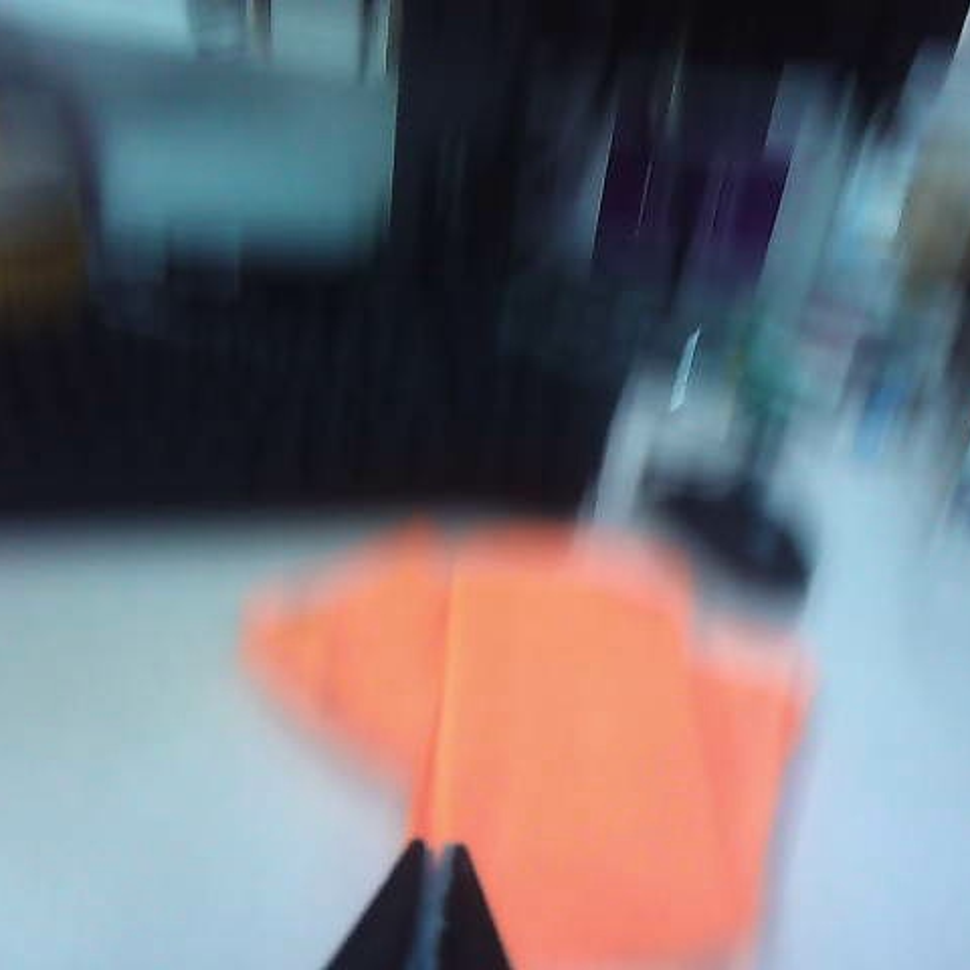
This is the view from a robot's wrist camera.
<question>Suppose a grasp at the current spot misses the mouse at <732, 534>. Seen from the camera, which side of the mouse at <732, 534> did the empty grasp land on, left or right?</question>
<answer>left</answer>
<question>From which side should air be blown at the mouse at <732, 534> to move it away from the photo's middle, right or left?</question>
<answer>left</answer>
